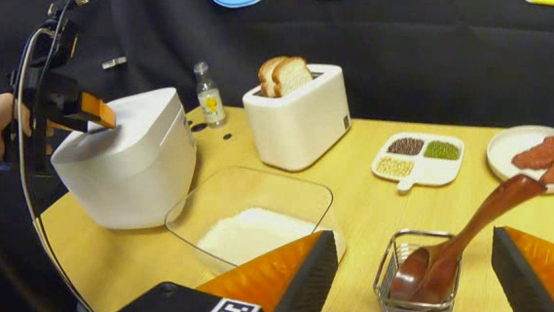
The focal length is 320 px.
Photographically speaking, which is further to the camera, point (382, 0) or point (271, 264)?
point (382, 0)

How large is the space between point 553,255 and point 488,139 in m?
0.54

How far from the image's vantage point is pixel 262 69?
0.59 meters

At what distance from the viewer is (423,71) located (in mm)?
665

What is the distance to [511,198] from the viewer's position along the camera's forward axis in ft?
0.68

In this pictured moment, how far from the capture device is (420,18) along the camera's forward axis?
1.950ft

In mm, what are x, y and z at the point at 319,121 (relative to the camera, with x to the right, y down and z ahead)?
(84, -77, 606)

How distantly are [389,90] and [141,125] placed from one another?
0.60 meters

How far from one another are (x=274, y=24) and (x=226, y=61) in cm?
22.4

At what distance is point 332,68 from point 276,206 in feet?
1.15

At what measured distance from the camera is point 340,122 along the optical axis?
0.66 meters

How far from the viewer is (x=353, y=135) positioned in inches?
26.90

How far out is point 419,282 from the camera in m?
0.26

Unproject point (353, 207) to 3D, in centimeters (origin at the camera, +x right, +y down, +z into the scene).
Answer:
(11.7, 9.3, 48.2)

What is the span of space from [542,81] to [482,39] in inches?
7.93

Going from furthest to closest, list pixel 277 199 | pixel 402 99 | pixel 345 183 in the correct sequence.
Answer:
pixel 402 99 > pixel 345 183 > pixel 277 199

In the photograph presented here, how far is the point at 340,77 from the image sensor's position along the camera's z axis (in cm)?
62.4

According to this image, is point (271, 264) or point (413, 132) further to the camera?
point (413, 132)

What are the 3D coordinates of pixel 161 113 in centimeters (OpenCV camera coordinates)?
(-21.1, -7.0, 52.5)

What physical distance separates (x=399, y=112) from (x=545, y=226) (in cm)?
53.1

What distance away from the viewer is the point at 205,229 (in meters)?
0.48

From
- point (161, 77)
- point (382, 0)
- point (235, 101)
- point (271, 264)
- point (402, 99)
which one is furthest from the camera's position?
point (161, 77)
